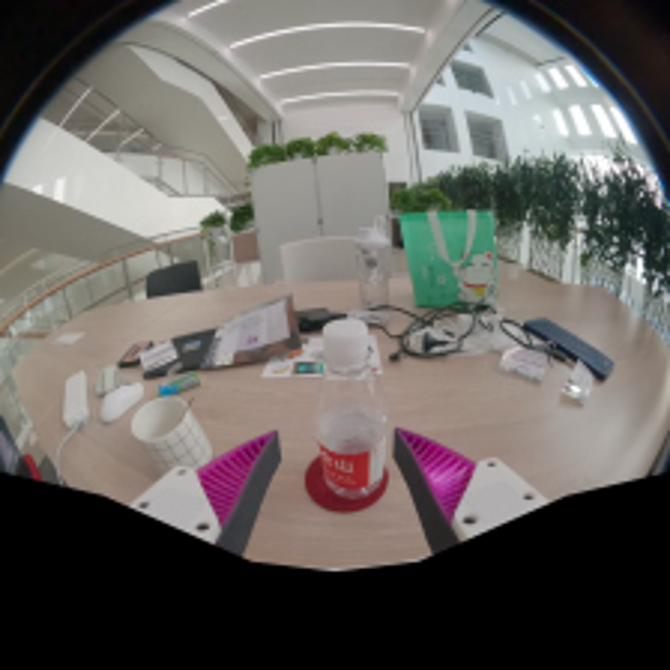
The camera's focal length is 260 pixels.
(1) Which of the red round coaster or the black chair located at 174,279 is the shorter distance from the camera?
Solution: red round coaster
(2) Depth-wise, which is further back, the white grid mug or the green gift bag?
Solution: green gift bag
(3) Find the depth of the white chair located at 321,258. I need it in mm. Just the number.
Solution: 1034
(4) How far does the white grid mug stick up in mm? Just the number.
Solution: 78
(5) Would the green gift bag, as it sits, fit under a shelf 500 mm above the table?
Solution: Yes
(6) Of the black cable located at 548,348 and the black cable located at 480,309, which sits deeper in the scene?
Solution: black cable located at 480,309
